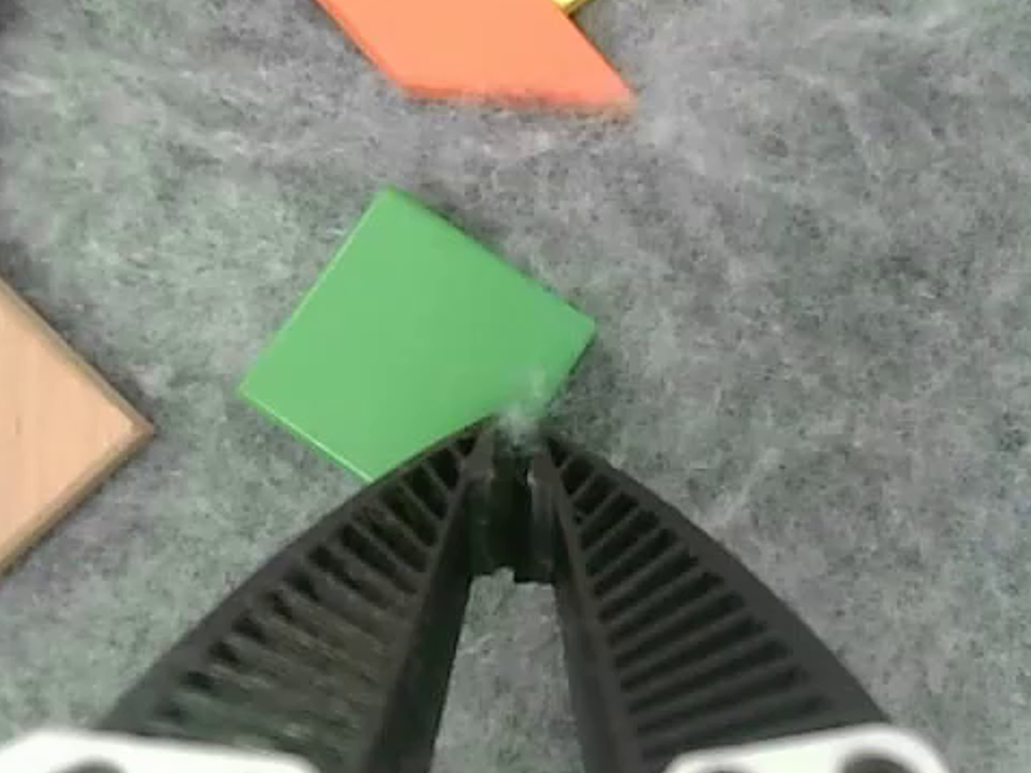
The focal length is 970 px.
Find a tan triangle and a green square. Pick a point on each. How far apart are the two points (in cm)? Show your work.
Tan triangle: pixel (7, 428), depth ≈ 12.7 cm
Green square: pixel (420, 335), depth ≈ 13.2 cm
Offset in the image plane ≈ 5.4 cm
Depth offset = 13.2 − 12.7 = 0.5 cm
Straight-line distance = √(offset in the image plane² + depth offset²) = √(5.4² + 0.5²) = 5.4 cm
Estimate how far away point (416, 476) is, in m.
0.112
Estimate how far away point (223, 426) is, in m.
0.134
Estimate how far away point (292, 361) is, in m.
0.129
